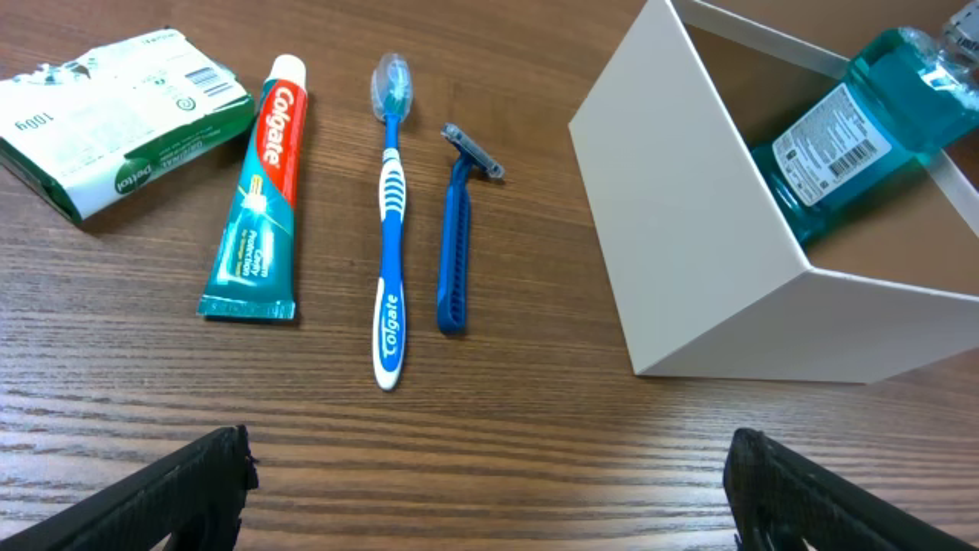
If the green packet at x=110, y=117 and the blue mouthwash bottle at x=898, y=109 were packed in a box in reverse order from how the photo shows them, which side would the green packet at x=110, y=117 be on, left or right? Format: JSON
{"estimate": "right"}
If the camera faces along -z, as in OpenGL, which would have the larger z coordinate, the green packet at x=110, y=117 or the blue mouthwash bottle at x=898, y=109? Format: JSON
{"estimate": "the green packet"}
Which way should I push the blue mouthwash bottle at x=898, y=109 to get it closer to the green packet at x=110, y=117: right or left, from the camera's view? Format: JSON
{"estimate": "left"}
